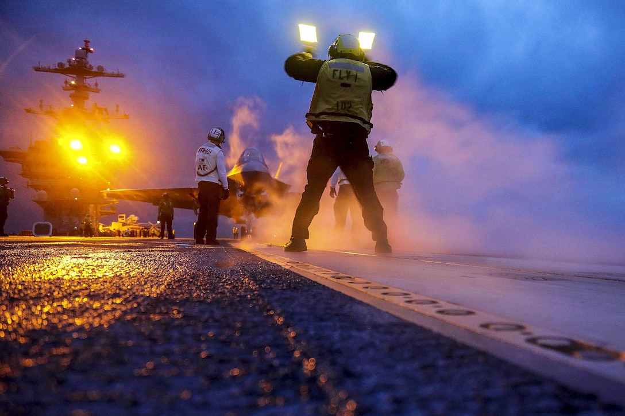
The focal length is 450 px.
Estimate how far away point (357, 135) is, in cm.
355.3
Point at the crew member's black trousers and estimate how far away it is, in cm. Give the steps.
Position in the image: (354, 169)
Edges: (307, 238), (340, 121)
Size in pixels = sqrt((340 - 307)^2 + (238 - 121)^2) = 122 px
Actual size: about 97.3 cm
Depth = focal length * actual size / size in pixels = 450 * 97.3 / 122 = 358.9 cm
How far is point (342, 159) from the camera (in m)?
3.640
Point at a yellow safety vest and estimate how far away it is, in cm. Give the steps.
Position in the image: (342, 93)
Edges: (331, 120), (356, 61)
Size in pixels = sqrt((356 - 331)^2 + (120 - 61)^2) = 64 px
Actual size: about 49.1 cm
Depth = focal length * actual size / size in pixels = 450 * 49.1 / 64 = 345.2 cm
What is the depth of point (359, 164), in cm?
363.1
